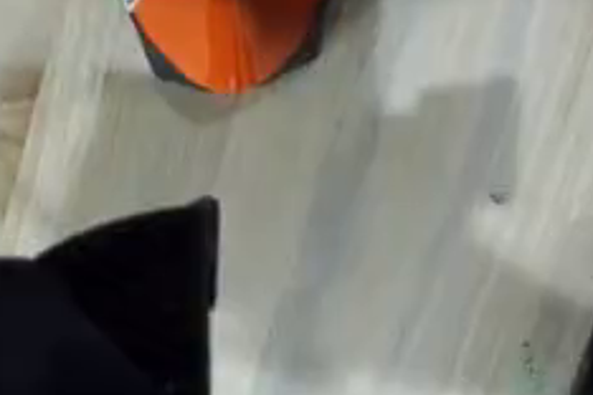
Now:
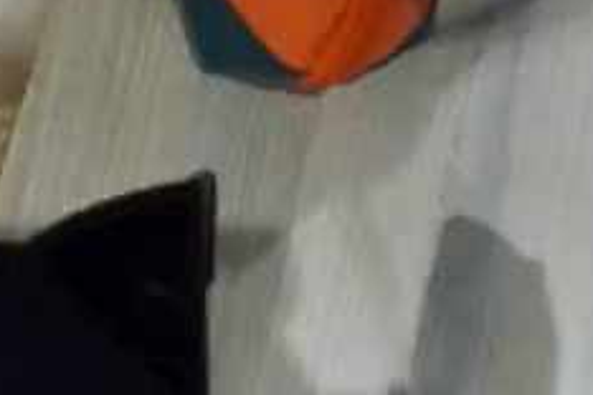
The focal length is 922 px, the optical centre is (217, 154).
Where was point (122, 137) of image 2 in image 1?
[103, 123]
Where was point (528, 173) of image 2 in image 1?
[391, 149]
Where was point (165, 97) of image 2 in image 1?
[132, 95]
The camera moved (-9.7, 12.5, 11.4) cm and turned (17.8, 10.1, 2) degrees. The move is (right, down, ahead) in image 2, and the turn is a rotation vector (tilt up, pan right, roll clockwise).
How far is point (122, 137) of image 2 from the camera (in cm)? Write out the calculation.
Match in image 1: (103, 123)
Lens distortion: small
Corrected for the turn = (103, 123) rotated by (-17.8, -10.1, -2) degrees = (-73, 429)
Parallax in y = 429 − 137 = 292 px
Pixels from centre = 429 − 154 = 275 px
Depth = (focal length × move down − pixels from centre × move ahead) ÷ parallax = (922 × 12.5 − 275 × 11.4) ÷ 292 = (11525 − 3135) ÷ 292 = 8390 ÷ 292 = 28.7 cm
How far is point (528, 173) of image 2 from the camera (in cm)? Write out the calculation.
Match in image 1: (391, 149)
Lens distortion: small
Corrected for the turn = (391, 149) rotated by (-17.8, -10.1, -2) degrees = (234, 439)
Parallax in x = 234 − 528 = -294 px
Pixels from centre = 234 − 217 = 17 px
Depth = (focal length × move right − pixels from centre × move ahead) ÷ parallax = (922 × (-9.7) − 17 × 11.4) ÷ (-294) = (-8943.4 − 193.8) ÷ (-294) = -9137.2 ÷ (-294) = 31.1 cm
